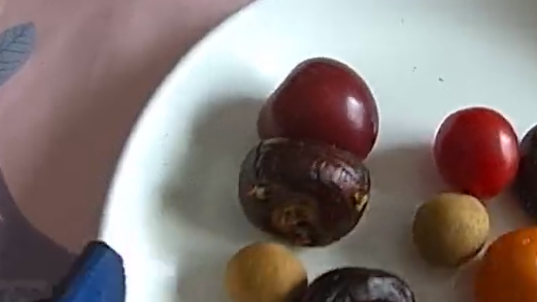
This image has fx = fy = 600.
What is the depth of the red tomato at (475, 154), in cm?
20.9
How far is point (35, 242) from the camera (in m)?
0.191
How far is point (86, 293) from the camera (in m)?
0.093
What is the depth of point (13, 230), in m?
0.192
